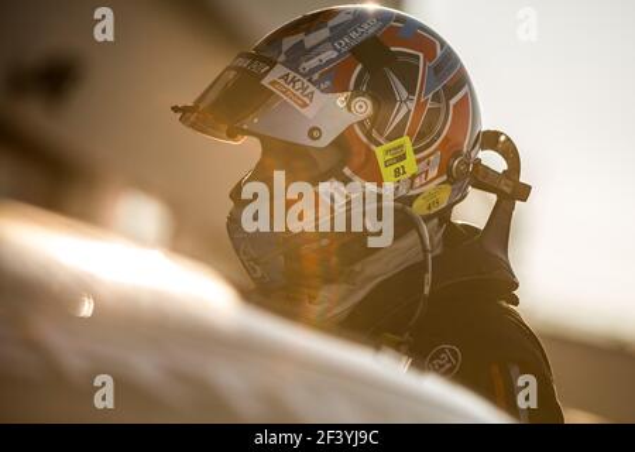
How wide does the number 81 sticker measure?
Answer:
4 cm
